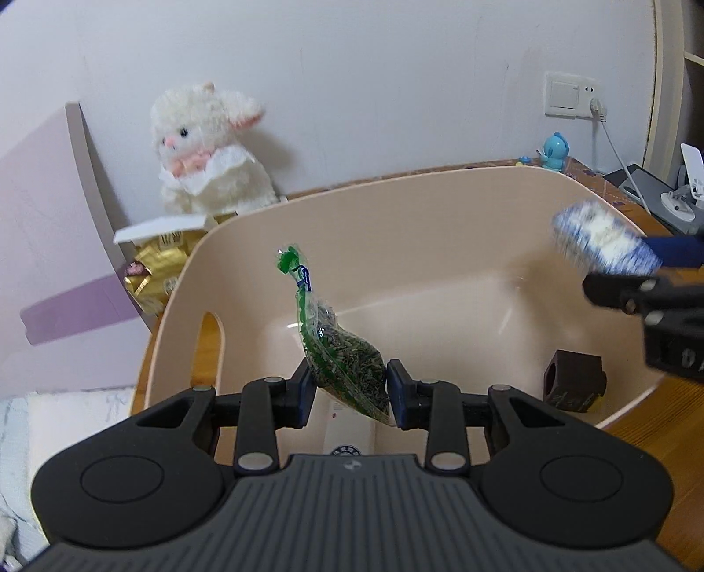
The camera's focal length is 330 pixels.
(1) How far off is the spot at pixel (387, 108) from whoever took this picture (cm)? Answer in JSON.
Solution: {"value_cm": 44.2}
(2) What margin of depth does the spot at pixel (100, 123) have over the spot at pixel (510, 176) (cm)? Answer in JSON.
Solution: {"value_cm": 11.5}
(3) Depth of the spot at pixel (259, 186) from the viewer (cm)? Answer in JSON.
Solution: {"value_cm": 40.1}
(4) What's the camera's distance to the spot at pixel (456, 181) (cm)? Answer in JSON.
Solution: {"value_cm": 23.6}
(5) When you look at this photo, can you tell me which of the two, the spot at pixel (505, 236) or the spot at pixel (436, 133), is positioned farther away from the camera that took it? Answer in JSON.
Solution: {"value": "spot at pixel (436, 133)"}
